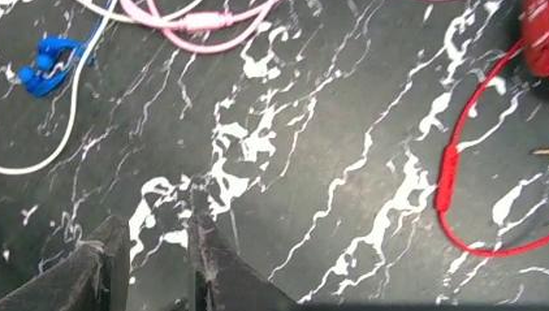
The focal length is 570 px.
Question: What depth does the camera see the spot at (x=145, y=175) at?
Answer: 391 millimetres.

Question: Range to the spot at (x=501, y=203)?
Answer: 381 millimetres.

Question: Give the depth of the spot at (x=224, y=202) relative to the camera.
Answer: 388 millimetres.

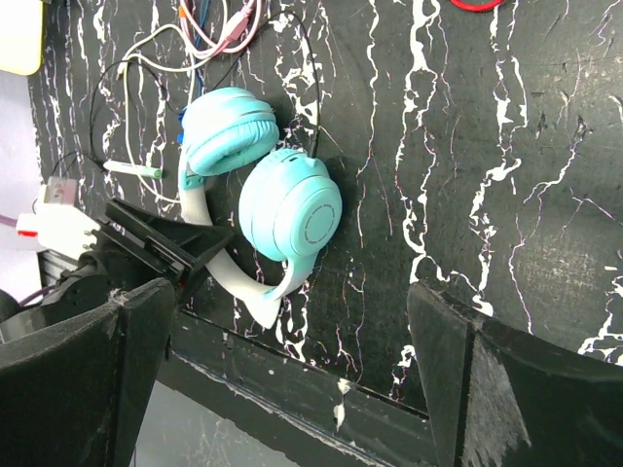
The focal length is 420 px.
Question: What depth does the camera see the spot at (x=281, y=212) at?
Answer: 313 millimetres.

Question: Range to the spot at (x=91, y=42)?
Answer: 561 millimetres.

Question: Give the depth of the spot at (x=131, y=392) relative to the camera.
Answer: 112 millimetres.

